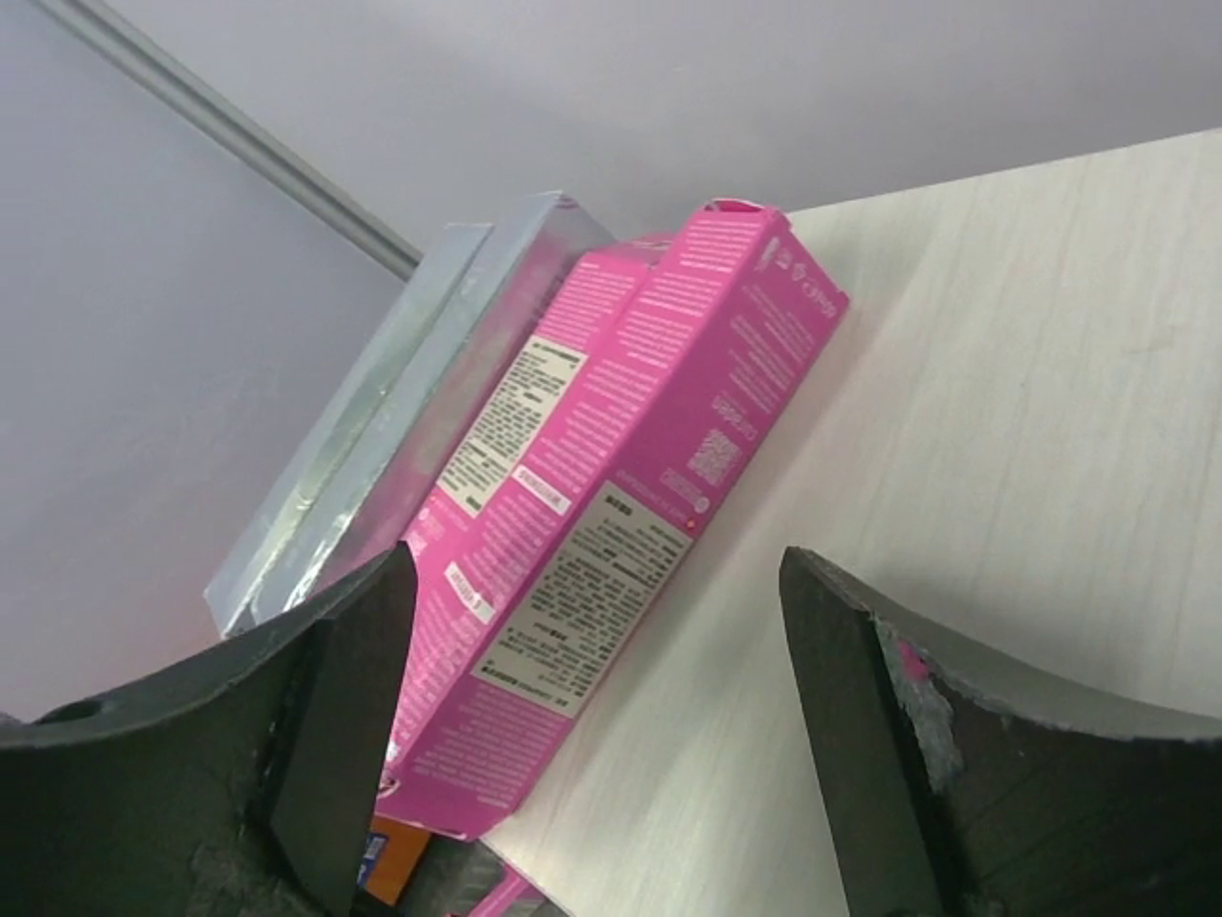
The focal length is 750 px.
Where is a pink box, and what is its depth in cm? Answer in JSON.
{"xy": [669, 354], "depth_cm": 17.7}
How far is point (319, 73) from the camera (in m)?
0.518
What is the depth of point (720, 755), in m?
0.159
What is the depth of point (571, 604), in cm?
17.9
